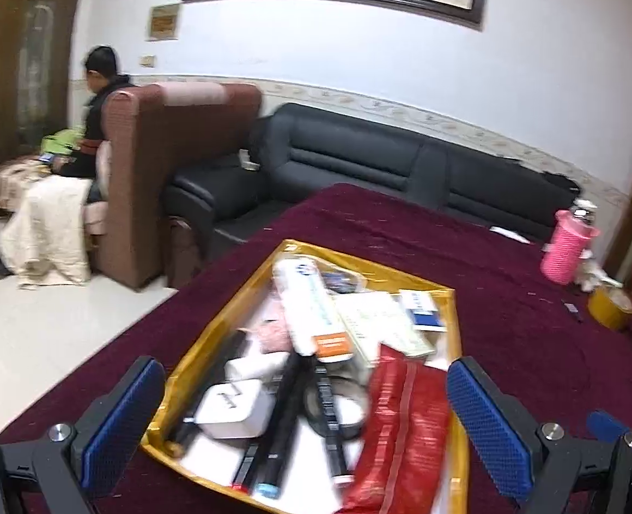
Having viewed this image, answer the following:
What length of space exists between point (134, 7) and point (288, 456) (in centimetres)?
291.6

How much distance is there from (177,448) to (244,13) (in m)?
2.19

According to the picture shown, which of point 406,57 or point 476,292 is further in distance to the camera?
point 406,57

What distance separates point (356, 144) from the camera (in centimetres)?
155.6

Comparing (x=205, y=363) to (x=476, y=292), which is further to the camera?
(x=476, y=292)

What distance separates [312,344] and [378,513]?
0.480ft

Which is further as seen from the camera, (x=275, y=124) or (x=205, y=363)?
(x=275, y=124)

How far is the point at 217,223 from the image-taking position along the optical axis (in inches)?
51.77

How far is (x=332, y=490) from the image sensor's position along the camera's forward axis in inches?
7.79

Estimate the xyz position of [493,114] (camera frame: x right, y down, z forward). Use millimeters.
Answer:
(951, -758, 1495)

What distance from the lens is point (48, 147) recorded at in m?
1.71

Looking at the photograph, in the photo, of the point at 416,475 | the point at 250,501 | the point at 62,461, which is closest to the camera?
the point at 62,461

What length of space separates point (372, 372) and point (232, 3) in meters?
2.23

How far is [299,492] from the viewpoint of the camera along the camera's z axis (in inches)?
7.59

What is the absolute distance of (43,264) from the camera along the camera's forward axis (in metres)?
1.30

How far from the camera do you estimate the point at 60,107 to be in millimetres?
2130

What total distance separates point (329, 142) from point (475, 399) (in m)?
1.62

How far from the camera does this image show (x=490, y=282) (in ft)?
1.74

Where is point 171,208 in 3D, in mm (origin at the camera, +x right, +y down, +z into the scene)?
(-623, -212, 1343)

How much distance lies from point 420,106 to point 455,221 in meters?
1.13

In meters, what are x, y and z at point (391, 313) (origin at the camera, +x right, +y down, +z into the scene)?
(0.077, 0.057, 0.333)

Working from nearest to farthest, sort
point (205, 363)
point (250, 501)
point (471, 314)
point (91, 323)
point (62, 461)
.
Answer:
point (62, 461), point (250, 501), point (205, 363), point (471, 314), point (91, 323)

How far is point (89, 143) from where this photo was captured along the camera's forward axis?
3.897 ft
